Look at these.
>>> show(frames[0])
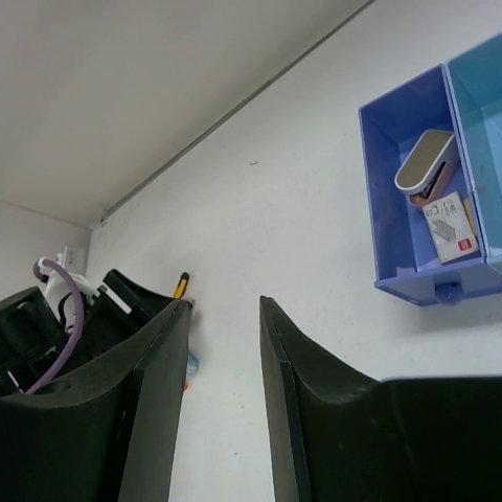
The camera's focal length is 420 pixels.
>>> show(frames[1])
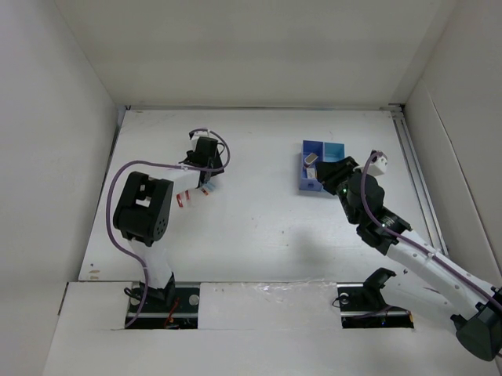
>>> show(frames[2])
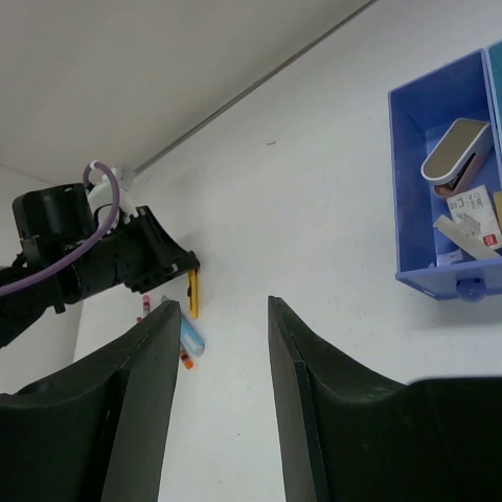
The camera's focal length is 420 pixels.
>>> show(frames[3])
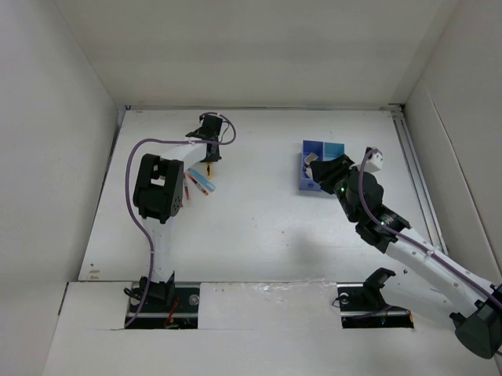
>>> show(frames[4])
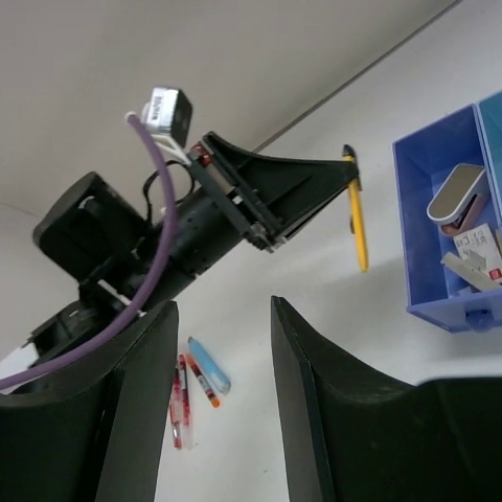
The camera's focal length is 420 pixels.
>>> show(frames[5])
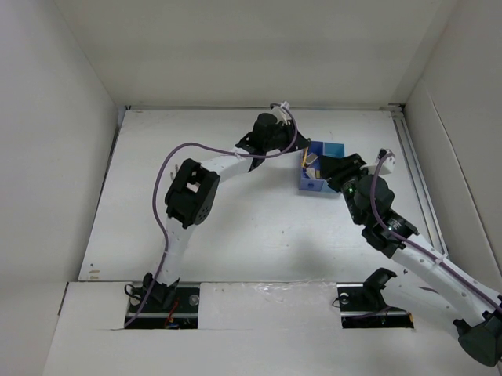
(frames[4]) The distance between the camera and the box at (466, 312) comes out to 303mm.
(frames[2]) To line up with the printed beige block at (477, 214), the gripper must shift right.
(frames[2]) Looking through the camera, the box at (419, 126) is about 373mm away.
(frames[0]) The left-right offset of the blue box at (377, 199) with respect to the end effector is 118mm to the right.
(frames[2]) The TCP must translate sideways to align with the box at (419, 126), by 171mm to the right.
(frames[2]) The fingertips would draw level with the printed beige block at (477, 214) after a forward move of 141mm.
